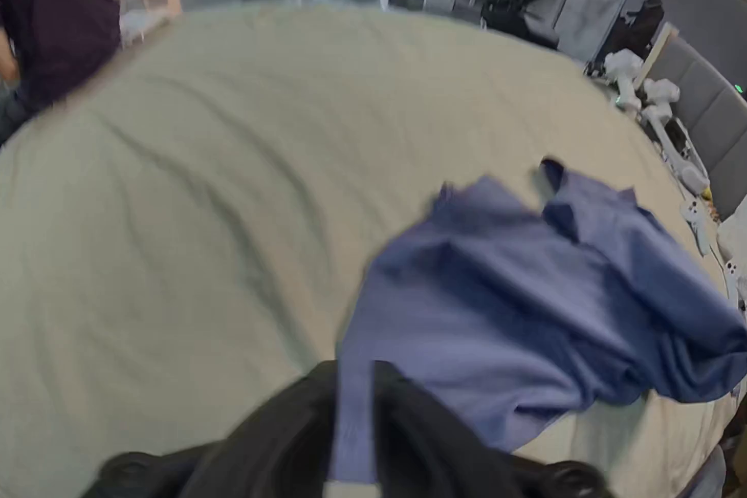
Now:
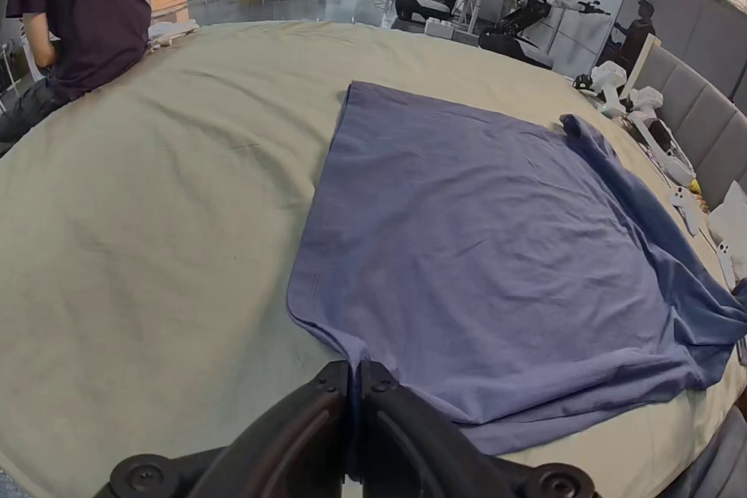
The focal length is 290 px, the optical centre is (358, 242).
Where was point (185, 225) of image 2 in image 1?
[145, 299]
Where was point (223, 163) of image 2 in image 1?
[181, 213]
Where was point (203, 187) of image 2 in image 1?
[160, 247]
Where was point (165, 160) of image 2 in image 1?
[122, 208]
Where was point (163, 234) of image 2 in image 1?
[125, 309]
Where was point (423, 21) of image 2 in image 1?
out of view
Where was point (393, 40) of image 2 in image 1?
[385, 24]
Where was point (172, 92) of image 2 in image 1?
[135, 107]
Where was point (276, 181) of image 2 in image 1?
[237, 240]
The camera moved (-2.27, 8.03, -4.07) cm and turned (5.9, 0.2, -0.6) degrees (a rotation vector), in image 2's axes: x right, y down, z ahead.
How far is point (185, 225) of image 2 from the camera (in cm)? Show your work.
Match in image 1: (145, 299)
Lens distortion: too large to triangulate
Estimated depth ~ 22.9 cm
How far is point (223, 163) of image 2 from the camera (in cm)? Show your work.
Match in image 1: (181, 213)
Lens distortion: too large to triangulate
Estimated depth ~ 28.0 cm
